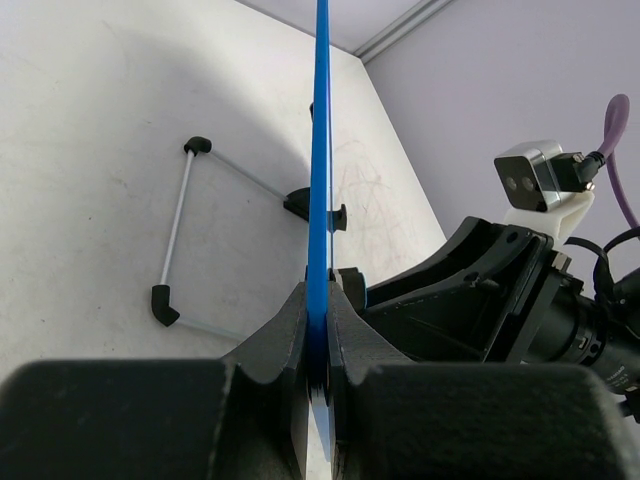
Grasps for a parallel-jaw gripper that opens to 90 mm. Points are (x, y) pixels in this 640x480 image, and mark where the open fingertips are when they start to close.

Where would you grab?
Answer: [[172, 120], [217, 177]]

